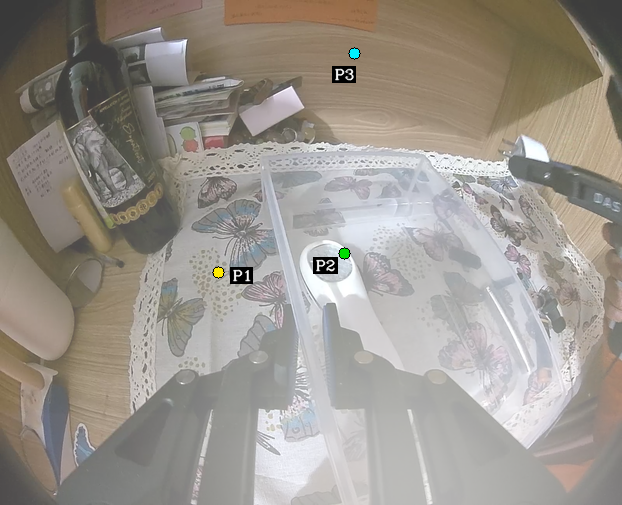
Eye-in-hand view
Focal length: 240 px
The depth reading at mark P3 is 25.2 centimeters.
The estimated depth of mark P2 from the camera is 17.2 centimeters.
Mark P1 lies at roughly 19.6 centimeters from the camera.
